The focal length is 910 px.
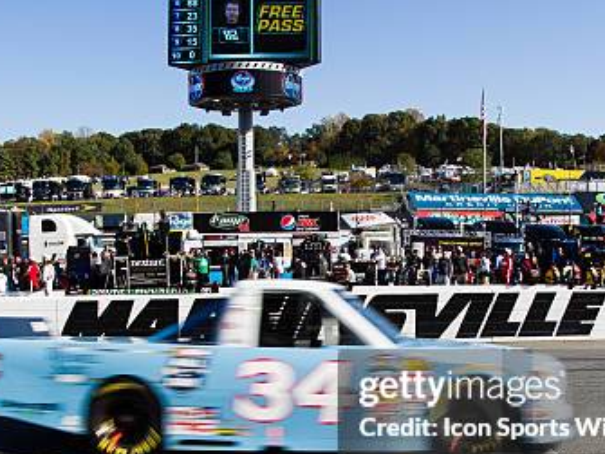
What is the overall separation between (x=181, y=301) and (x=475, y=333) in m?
5.91

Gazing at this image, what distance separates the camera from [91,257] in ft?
90.9

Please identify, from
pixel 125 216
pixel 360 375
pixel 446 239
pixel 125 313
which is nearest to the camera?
pixel 360 375

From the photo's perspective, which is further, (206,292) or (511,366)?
(206,292)

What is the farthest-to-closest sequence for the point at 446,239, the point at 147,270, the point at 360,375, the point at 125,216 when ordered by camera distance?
the point at 125,216 → the point at 446,239 → the point at 147,270 → the point at 360,375

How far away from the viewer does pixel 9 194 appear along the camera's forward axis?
6995 centimetres

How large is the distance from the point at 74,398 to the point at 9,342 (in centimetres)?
89

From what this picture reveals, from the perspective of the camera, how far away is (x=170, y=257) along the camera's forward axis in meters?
25.4

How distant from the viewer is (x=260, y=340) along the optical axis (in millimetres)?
7665

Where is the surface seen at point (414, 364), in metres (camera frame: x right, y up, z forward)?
(0.94, -1.15, 7.63)

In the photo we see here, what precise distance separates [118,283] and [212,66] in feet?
70.6

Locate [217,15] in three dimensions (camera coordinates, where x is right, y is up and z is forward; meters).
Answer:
(-4.17, 10.31, 44.75)

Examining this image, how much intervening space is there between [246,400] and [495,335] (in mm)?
11782

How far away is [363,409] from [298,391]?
1.90 feet

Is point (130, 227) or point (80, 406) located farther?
point (130, 227)

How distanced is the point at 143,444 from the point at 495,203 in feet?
127

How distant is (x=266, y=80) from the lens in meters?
45.3

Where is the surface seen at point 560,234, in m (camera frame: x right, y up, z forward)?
(9.76, -0.30, 35.17)

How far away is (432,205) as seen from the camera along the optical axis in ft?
146

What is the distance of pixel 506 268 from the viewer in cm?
2655

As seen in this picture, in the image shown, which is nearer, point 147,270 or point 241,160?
point 147,270

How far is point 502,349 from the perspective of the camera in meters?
8.02

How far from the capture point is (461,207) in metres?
44.7
